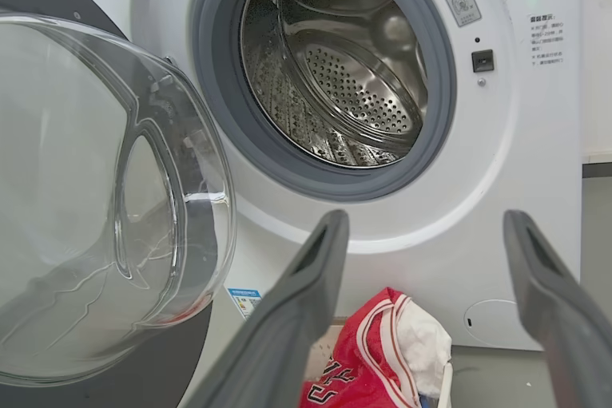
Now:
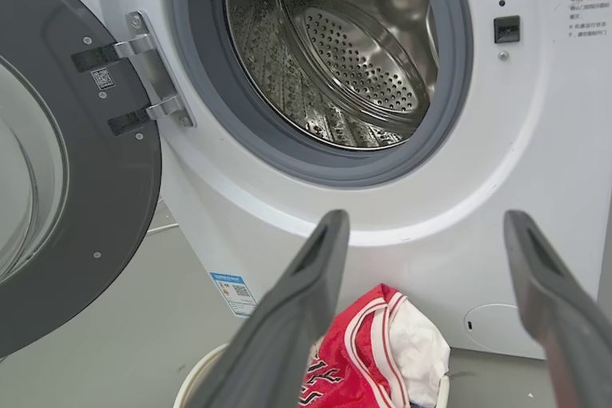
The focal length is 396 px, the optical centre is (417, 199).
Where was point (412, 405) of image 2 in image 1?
[420, 396]
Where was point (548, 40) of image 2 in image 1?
[517, 68]
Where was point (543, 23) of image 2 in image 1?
[511, 55]
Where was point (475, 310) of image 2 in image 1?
[474, 307]
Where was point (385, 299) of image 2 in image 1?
[391, 300]
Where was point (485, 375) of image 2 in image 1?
[487, 369]
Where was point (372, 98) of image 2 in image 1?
[370, 122]
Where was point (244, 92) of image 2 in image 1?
[259, 122]
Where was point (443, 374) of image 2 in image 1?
[446, 362]
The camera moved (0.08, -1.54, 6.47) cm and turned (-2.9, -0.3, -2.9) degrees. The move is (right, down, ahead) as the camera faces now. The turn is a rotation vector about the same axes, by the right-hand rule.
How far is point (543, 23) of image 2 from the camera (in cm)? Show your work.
In image 1: (511, 55)
Lens distortion: small
Corrected for the turn = (511, 55) rotated by (2.9, 0.3, 2.9) degrees = (523, 37)
Parallax in x = 523 - 543 = -20 px
Pixels from centre = 523 - 417 = 106 px
Depth = (focal length * move right - pixels from centre * move ahead) / parallax = (396 * 0.08 - 106 * 6.47) / (-20) = (31.68 - 685.82) / (-20) = -654.14 / (-20) = 32.7 cm
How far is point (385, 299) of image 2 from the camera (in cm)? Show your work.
In image 1: (391, 300)
Lens distortion: small
Corrected for the turn = (391, 300) rotated by (2.9, 0.3, 2.9) degrees = (389, 278)
Parallax in y = 278 - 299 = -21 px
Pixels from centre = 278 - 199 = 79 px
Depth = (focal length * move down - pixels from centre * move ahead) / parallax = (396 * (-1.54) - 79 * 6.47) / (-21) = (-609.84 - 511.13) / (-21) = -1120.97 / (-21) = 53.4 cm
